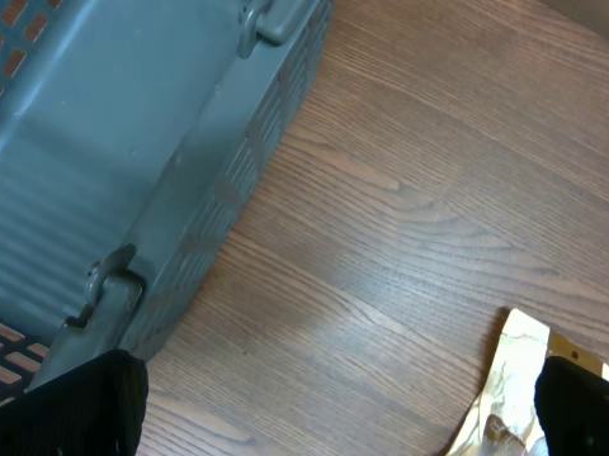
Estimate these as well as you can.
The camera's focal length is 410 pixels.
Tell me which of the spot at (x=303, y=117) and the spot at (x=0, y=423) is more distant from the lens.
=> The spot at (x=303, y=117)
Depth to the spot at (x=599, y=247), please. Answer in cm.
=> 40.2 cm
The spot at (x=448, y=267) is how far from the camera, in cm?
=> 40.3 cm
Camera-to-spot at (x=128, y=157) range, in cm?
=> 41.3 cm
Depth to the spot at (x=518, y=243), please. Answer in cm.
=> 40.4 cm
